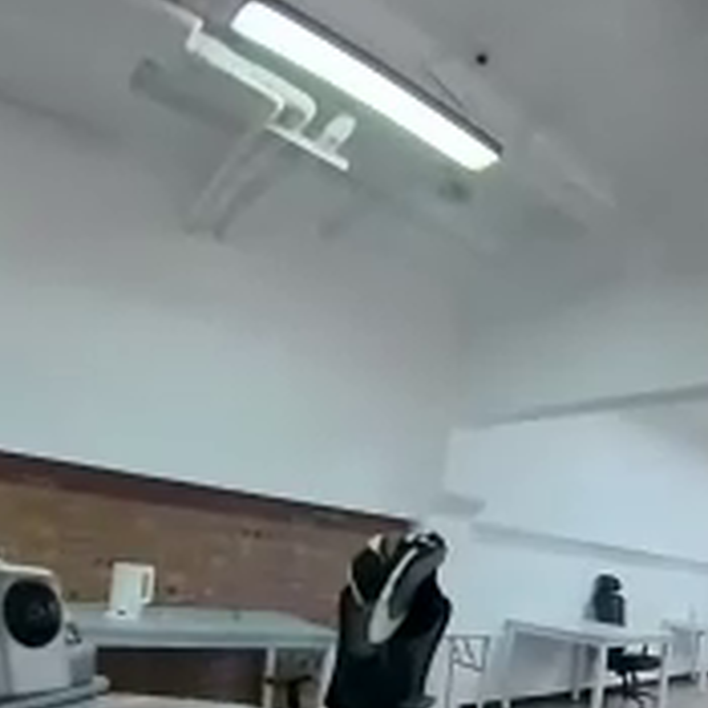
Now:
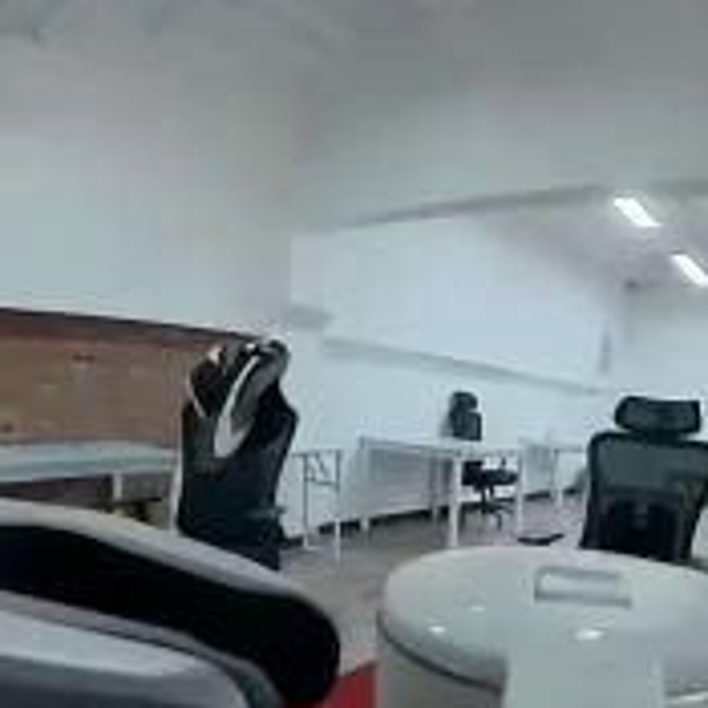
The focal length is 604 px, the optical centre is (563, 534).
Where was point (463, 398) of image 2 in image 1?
[607, 581]
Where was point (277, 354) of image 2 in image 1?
[434, 547]
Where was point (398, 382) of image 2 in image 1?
[545, 566]
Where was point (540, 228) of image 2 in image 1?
[684, 419]
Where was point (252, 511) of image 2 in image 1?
[402, 701]
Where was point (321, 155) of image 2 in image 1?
[477, 354]
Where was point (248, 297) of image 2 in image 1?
[406, 484]
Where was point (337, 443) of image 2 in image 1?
[485, 627]
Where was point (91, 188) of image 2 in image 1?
[266, 378]
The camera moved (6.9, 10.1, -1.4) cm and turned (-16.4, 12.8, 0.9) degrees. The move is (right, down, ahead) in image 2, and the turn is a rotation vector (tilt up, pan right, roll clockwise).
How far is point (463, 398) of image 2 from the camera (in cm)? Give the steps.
Match in image 1: (607, 581)
Lens distortion: small
Corrected for the turn = (607, 581) rotated by (16.4, -12.8, -0.9) degrees = (469, 405)
Disparity in y = 405 - 398 = 7 px, too small to triangulate
Depth ≈ 513.7 cm
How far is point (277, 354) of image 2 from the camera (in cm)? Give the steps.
Match in image 1: (434, 547)
Lens distortion: too large to triangulate
Depth ≈ 217.5 cm
